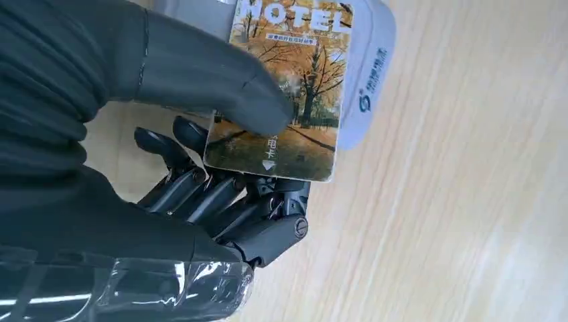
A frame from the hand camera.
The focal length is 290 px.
Q: So how far away from us is point <370, 64> in this picture?
Options: 0.160m | 0.315m
A: 0.160m
Q: distance from camera to the sensor located at <372, 67>?
Options: 0.084m | 0.590m | 0.161m | 0.308m
A: 0.161m
Q: What's farther from the viewpoint: point <471, 25> or point <542, 225>?
Options: point <542, 225> | point <471, 25>
A: point <542, 225>
Q: Identify whichever of point <474, 267> and point <351, 264> lies farther from the camera.
Options: point <351, 264> | point <474, 267>
A: point <474, 267>
Q: is the camera less than 0.1m away from point <540, 18>
Options: No | Yes
A: No
